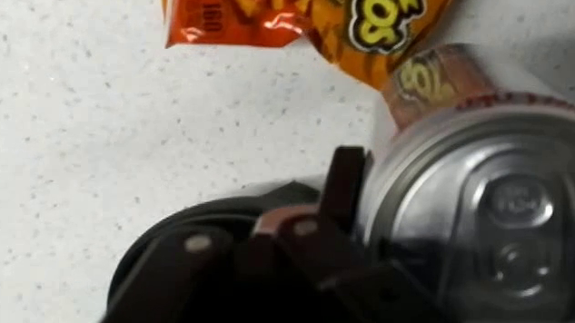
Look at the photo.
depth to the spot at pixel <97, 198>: 341 mm
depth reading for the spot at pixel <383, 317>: 93 mm
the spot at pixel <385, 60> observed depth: 251 mm
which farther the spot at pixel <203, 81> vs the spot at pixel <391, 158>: the spot at pixel <203, 81>
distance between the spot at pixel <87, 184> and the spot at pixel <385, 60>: 168 mm
